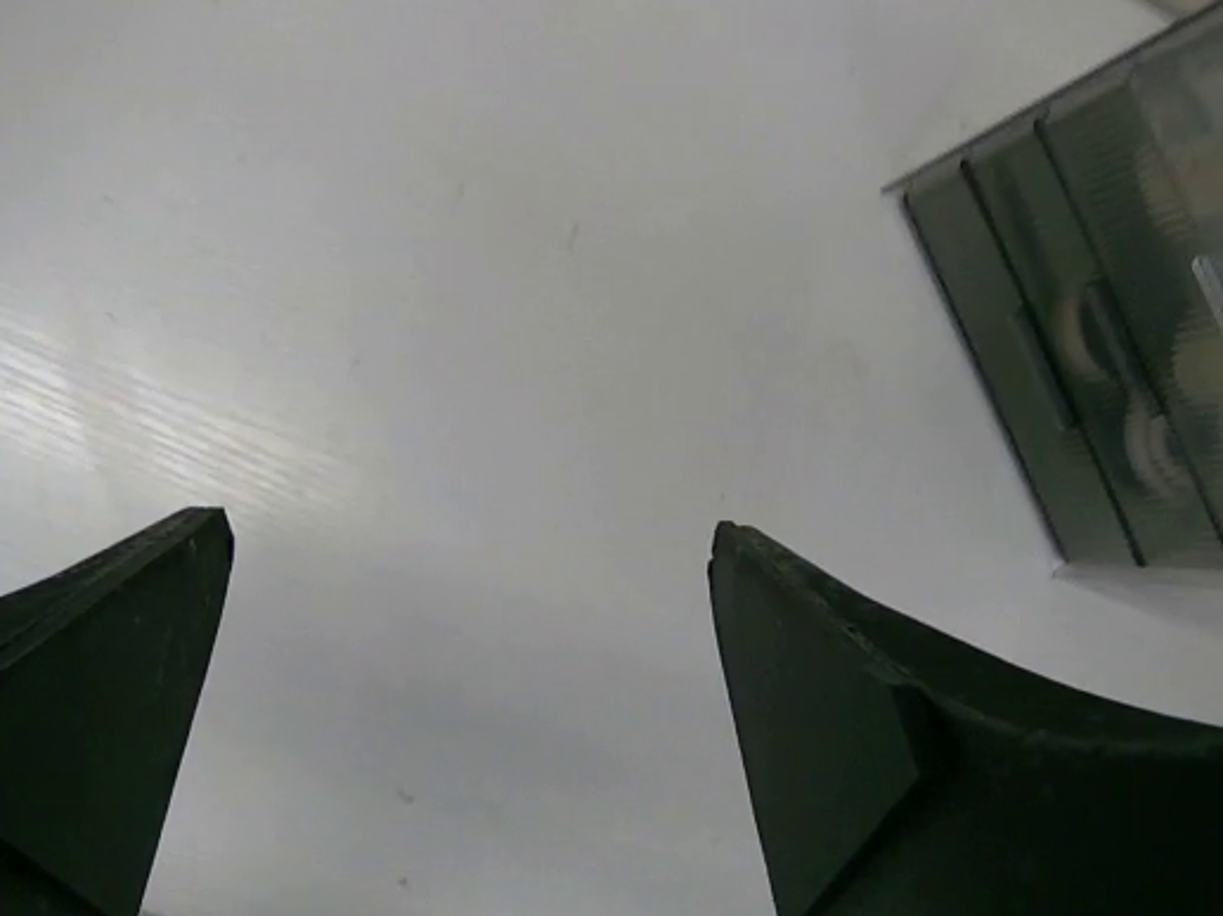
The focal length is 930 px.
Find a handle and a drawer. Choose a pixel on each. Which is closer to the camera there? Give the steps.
Handle: at (1207, 271), depth ≈ 39.3 cm
Drawer: at (999, 325), depth ≈ 50.7 cm
Comparison: 39.3 < 50.7
Closer to the camera: handle
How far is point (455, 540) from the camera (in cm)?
46.4
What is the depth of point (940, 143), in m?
0.560
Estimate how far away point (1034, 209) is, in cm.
45.1
